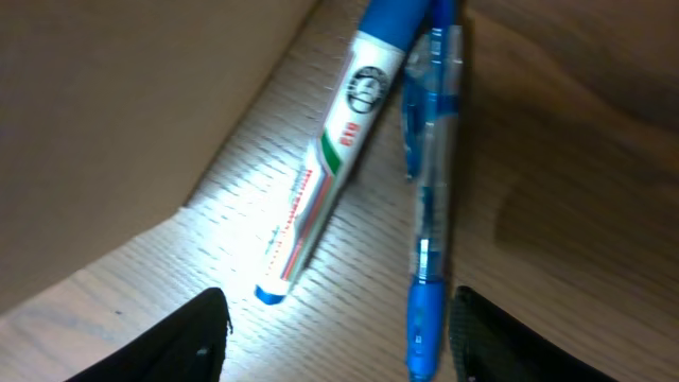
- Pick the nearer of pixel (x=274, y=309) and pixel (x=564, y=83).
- pixel (x=564, y=83)
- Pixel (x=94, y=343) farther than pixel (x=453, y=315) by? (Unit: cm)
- 8.5 cm
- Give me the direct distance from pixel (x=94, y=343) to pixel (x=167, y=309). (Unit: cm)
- 5.9 cm
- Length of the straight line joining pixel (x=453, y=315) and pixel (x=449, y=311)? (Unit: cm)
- 3.2 cm
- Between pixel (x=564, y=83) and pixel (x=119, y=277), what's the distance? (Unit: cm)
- 19.0 cm
